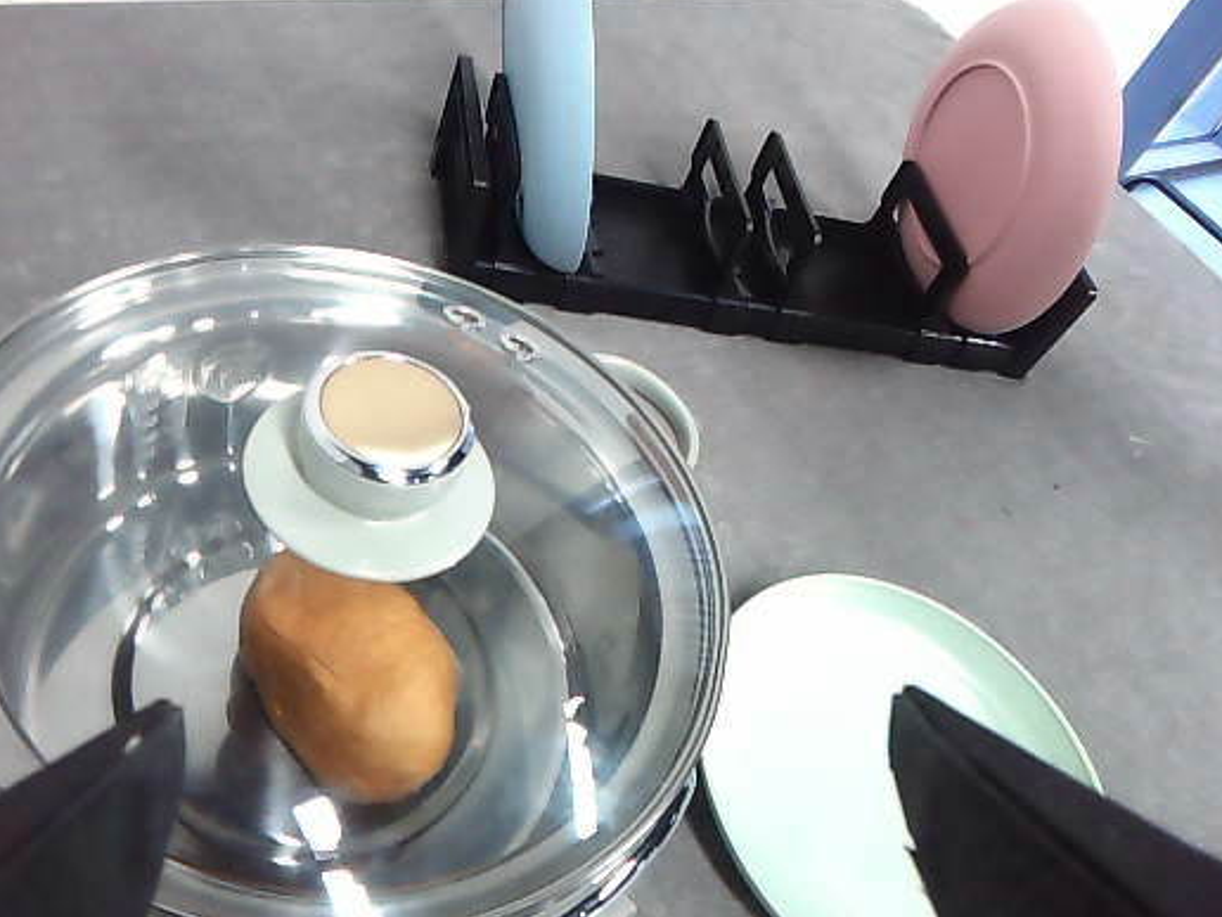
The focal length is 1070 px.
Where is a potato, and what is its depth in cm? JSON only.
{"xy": [351, 667], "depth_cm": 34.4}
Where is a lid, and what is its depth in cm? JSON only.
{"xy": [84, 541], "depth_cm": 37.1}
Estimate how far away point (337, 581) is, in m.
0.35
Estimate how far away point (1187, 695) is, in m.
0.60
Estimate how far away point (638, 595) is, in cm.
38.3
